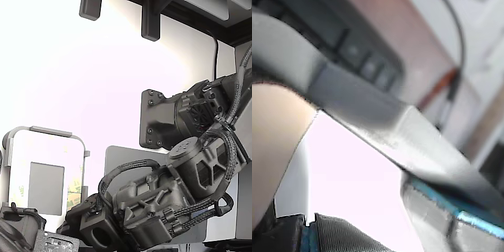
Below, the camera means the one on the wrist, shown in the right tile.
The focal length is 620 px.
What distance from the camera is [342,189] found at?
5.51 inches

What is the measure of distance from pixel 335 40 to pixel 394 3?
10.9 cm

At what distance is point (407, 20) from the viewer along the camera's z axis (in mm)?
755

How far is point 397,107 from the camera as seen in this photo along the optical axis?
0.114m

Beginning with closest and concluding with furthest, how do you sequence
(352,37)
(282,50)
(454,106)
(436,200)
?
1. (282,50)
2. (436,200)
3. (352,37)
4. (454,106)

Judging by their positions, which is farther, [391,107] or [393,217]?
[393,217]

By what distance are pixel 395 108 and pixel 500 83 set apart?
154.7 cm

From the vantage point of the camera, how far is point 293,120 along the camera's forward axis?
0.374ft

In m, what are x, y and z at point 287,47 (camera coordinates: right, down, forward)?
(-0.017, -0.015, 0.113)

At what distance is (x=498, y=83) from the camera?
1625mm

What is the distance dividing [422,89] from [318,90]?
747 mm

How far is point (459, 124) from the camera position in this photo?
3.352 ft

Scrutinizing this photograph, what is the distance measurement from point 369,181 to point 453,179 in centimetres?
2.0

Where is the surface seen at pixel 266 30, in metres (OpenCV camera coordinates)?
(-0.020, -0.017, 0.107)

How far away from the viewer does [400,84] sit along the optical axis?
0.802 metres

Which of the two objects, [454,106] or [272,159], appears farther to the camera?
[454,106]

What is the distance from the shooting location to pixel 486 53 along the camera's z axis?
1.652 meters

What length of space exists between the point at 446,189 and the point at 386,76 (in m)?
0.615

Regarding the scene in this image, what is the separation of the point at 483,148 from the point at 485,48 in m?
0.294

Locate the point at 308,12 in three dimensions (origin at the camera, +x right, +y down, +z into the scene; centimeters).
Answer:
(-6.7, -10.9, 58.8)

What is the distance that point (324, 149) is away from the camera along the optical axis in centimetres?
12.7

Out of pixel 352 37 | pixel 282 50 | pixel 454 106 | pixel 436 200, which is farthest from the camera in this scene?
pixel 454 106
